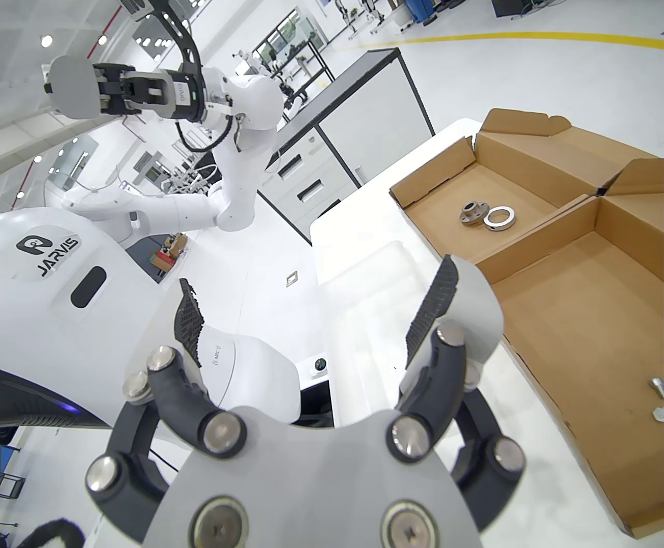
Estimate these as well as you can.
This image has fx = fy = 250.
which is deeper the spot at (58, 74) or the flanged hub at (469, 212)
the flanged hub at (469, 212)
I want to know how far the spot at (568, 344) is from the camera. Use inches.
I'd say 11.3 inches.
distance the spot at (288, 408) and the flanged hub at (469, 212)
Use inches.
roughly 21.4 inches
